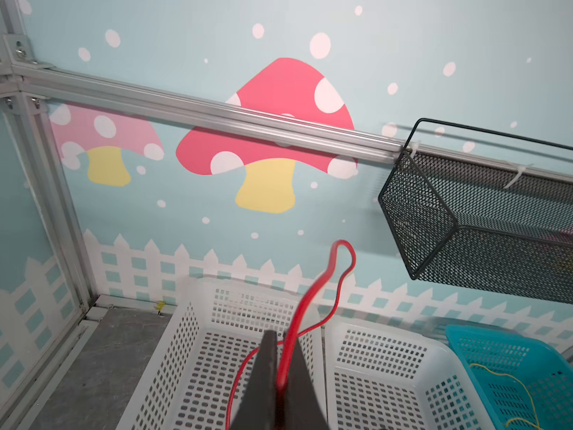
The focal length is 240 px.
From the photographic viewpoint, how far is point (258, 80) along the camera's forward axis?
1.093 ft

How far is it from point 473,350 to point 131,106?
2.610 feet

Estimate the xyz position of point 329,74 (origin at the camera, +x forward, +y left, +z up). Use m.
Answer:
(0.334, -0.059, 0.184)

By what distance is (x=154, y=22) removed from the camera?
29.4 centimetres

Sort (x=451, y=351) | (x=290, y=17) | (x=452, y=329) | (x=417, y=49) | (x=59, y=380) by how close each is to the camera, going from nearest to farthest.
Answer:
(x=290, y=17) → (x=417, y=49) → (x=59, y=380) → (x=451, y=351) → (x=452, y=329)

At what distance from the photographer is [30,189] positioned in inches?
14.18

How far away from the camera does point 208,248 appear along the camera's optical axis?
47.8 centimetres

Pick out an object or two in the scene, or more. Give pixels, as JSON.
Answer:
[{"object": "thin red cable", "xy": [301, 309]}]

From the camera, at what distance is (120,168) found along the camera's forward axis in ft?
1.278

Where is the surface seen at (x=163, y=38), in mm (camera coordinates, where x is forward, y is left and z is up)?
(303, 162, 217)

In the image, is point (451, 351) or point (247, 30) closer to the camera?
point (247, 30)

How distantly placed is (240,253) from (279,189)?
157 mm

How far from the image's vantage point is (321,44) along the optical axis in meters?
0.316

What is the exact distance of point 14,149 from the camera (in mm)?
325

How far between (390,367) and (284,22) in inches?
23.89

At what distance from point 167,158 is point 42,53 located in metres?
0.194

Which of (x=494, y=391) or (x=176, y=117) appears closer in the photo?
(x=176, y=117)

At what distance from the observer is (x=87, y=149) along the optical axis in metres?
0.372
